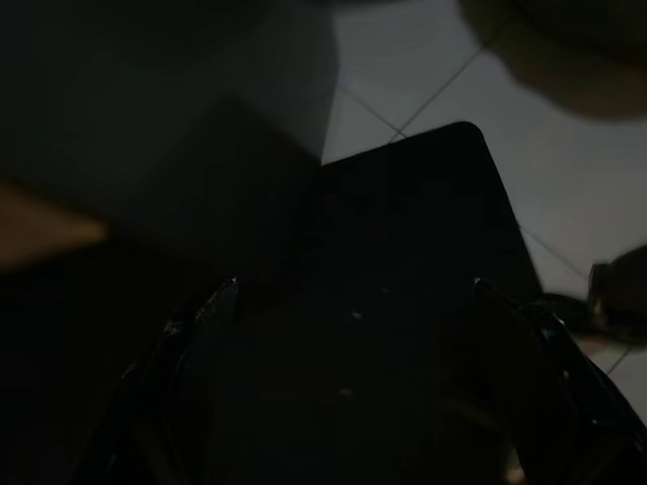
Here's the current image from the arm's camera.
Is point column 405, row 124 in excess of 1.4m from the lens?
no
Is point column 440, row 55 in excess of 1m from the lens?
no
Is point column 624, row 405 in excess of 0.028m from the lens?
yes
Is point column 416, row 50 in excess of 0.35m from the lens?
yes
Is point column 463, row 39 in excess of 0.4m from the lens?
yes
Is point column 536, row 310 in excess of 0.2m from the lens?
no
